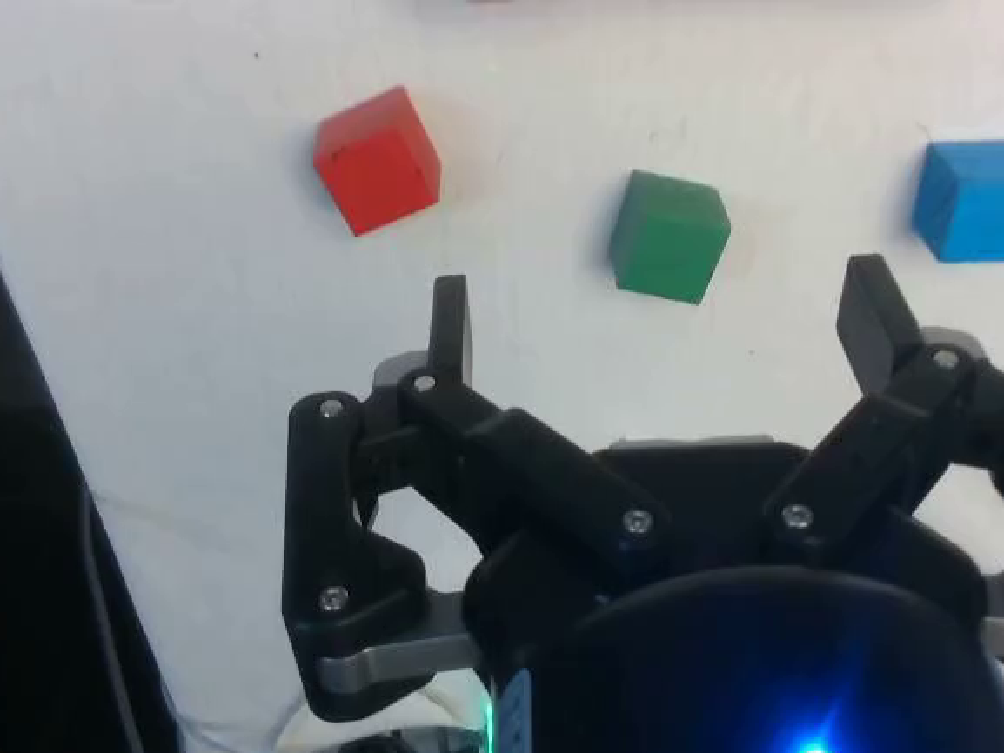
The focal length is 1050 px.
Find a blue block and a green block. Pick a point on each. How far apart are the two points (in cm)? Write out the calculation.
Blue block: pixel (977, 195), depth: about 55.0 cm
Green block: pixel (672, 233), depth: about 55.5 cm
Gap across the image: about 15.6 cm
Depth gap = 55.5 - 55.0 = 0.5 cm
Distance = sqrt(gap across the image^2 + depth gap^2) = sqrt(15.6^2 + 0.5^2) = 15.6 cm
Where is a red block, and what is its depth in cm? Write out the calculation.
Position in the image: (378, 164)
Opposite edges: (353, 108), (401, 216)
Apparent span = sqrt((401 - 353)^2 + (216 - 108)^2) = 118 px
Physical span: about 6.3 cm
Distance = focal length * physical span / apparent span = 1050 * 6.3 / 118 = 56.1 cm
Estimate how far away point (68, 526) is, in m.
1.733
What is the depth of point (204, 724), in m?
0.912
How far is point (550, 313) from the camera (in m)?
0.651
